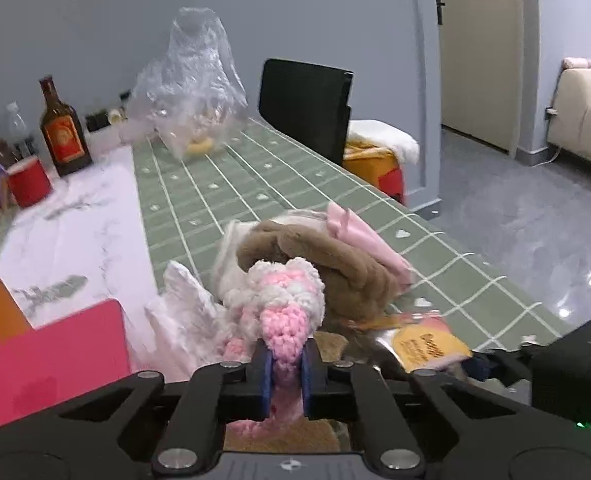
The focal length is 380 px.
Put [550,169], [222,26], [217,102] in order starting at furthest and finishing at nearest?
[550,169], [222,26], [217,102]

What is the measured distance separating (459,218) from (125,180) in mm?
1475

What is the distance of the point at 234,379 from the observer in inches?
3.90

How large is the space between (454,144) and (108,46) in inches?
86.90

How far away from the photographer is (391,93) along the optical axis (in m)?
1.313

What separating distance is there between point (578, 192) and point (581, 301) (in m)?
0.949

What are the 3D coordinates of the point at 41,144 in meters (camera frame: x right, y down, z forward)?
(-0.691, -0.272, 0.846)

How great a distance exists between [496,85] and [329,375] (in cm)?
256.0

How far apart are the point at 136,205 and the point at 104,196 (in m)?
0.113

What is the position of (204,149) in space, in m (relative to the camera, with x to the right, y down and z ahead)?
(-0.173, -0.174, 0.697)

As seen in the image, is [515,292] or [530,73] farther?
[530,73]

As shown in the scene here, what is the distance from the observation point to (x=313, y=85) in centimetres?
70.2

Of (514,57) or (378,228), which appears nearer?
(378,228)

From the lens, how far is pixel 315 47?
3.603ft

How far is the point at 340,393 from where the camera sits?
95 millimetres

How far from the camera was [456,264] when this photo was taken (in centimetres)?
35.5

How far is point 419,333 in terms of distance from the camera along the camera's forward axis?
253 mm

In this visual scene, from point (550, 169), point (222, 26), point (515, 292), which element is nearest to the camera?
point (515, 292)

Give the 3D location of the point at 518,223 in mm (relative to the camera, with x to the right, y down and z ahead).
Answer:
(1056, -89, 1576)

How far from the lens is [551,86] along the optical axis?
1.840m

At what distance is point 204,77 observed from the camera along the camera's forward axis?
0.777 metres

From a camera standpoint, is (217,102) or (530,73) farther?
(530,73)

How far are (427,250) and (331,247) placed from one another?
6.70 inches
